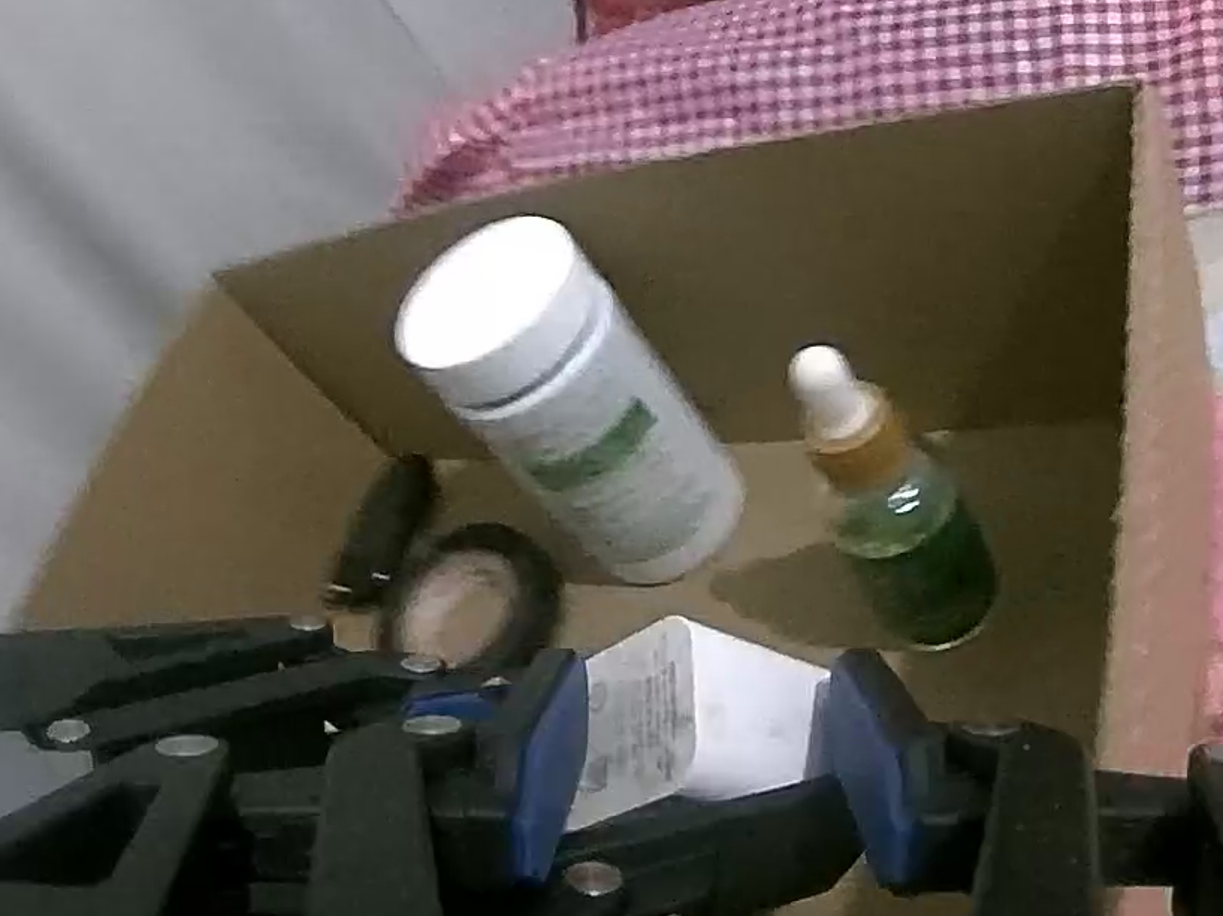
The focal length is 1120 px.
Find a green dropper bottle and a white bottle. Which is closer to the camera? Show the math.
Green dropper bottle: pixel (903, 519), depth ≈ 25.0 cm
White bottle: pixel (571, 429), depth ≈ 28.9 cm
Compare the depths: 25.0 < 28.9
Closer to the camera: green dropper bottle
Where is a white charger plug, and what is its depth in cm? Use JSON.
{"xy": [709, 720], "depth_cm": 16.2}
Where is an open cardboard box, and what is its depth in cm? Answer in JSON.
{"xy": [1157, 396], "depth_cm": 18.1}
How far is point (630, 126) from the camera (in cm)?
49.1
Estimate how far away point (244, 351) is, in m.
0.38
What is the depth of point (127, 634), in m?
0.18
